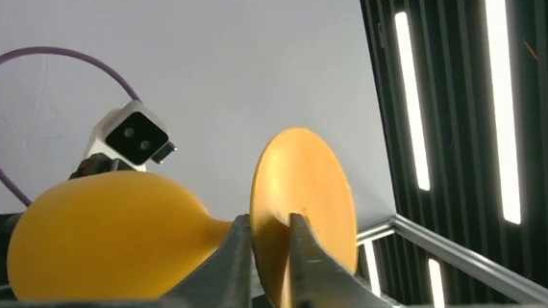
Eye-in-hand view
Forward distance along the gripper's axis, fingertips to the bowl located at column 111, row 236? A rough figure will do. ~2cm.
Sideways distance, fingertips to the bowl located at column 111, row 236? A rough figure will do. Left by 8cm.
